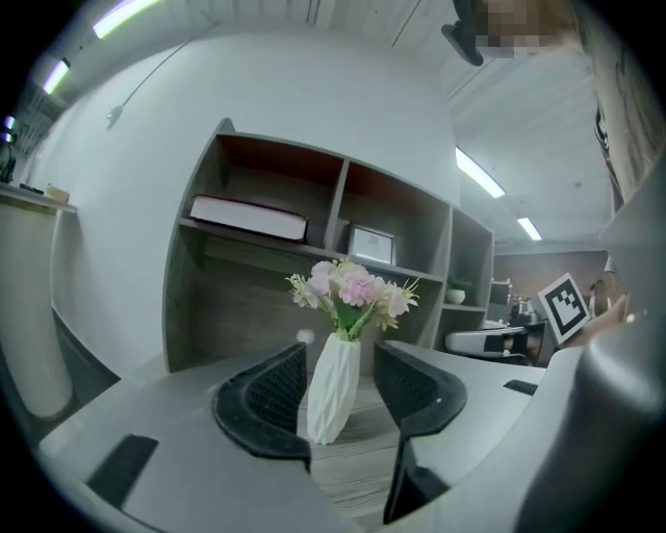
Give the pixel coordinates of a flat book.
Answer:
(250, 217)

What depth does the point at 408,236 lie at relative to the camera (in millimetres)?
510

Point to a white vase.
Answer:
(334, 388)

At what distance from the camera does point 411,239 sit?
1.681ft

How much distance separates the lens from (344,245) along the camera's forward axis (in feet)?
1.502
